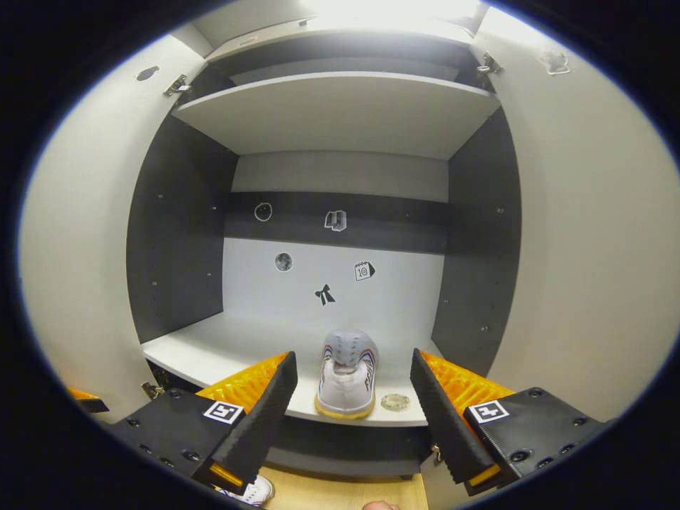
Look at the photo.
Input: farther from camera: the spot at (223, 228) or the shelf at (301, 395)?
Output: the spot at (223, 228)
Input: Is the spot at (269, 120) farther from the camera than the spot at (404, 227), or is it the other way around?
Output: the spot at (404, 227)
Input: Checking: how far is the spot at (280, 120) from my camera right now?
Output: about 311 mm
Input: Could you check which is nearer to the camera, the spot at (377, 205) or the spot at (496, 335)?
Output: the spot at (496, 335)
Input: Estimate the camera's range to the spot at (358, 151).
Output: about 425 mm
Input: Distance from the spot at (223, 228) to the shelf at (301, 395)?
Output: about 419 mm
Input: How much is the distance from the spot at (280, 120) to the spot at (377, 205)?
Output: about 260 mm
